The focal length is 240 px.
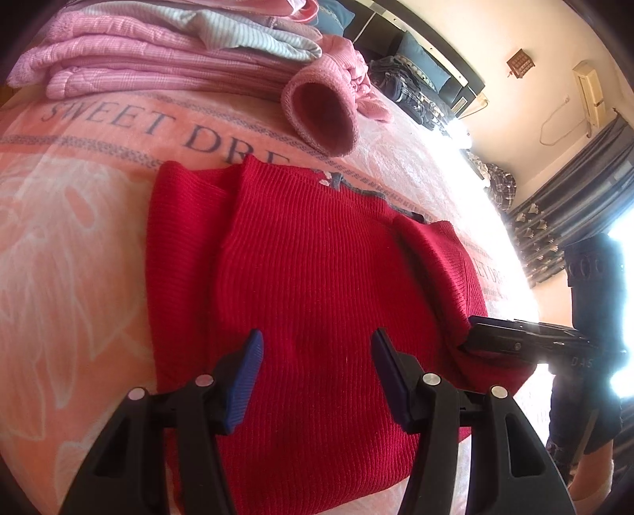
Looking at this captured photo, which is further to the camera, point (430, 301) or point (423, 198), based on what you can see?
point (423, 198)

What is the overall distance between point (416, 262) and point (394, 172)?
0.699 ft

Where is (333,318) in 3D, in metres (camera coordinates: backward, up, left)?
(-0.157, -0.032, -0.011)

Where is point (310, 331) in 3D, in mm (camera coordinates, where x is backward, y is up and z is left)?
(-145, -38, 4)

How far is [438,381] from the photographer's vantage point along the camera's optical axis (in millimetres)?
71

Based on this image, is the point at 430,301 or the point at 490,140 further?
the point at 490,140

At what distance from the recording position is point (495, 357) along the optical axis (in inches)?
6.23

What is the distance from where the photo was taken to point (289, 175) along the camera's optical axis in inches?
8.20

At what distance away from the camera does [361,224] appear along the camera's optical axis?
231mm

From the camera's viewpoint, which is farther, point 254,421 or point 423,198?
point 423,198

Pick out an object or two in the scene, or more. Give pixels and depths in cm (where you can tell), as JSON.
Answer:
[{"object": "pink sleeve cuff", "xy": [321, 111], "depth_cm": 25.4}, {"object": "red knit sweater", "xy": [309, 269], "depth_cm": 16.7}, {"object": "pink blanket", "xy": [71, 222]}]

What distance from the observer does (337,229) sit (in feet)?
0.671

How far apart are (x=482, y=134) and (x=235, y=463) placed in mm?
2372

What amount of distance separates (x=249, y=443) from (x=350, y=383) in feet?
0.235

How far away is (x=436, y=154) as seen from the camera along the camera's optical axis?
0.695 m

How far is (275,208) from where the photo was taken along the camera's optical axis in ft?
0.588

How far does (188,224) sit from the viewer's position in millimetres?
130

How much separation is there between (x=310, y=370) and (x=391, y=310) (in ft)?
0.281
